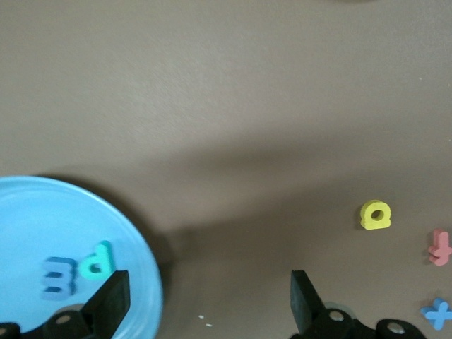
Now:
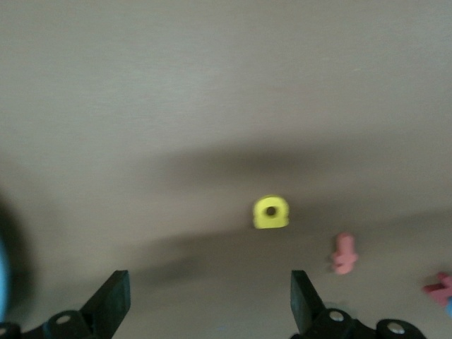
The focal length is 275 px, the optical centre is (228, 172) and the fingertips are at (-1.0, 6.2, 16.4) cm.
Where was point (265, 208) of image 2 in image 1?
[372, 212]
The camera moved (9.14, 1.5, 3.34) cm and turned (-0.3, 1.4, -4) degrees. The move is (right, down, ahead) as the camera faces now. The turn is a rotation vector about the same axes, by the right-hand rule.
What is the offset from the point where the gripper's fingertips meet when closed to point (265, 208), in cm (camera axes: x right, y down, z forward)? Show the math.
Same point in image 1: (372, 212)
Lens distortion: small
Corrected for the turn = (372, 212) rotated by (0.3, -1.4, 4) degrees = (360, 220)
Parallax in x = 360 - 265 = 95 px
Pixels from centre = 360 - 228 = 132 px
Depth = (focal length * move right - pixels from centre * move ahead) / parallax = (275 * 9.14 - 132 * 3.34) / 95 = (2513.5 - 440.88) / 95 = 2072.62 / 95 = 21.8 cm
Right of the camera = (x - centre x) * depth / focal length = (265 - 228) * 21.8 / 275 = 2.9 cm
Down from the camera = (y - centre y) * depth / focal length = (208 - 172) * 21.8 / 275 = 2.9 cm
Offset = (right, down, depth) - fingertips = (2.9, 2.9, 21.8) - (-1.0, 6.2, 16.4) = (3.9, -3.3, 5.4) cm
Is that point where the fingertips would close? no
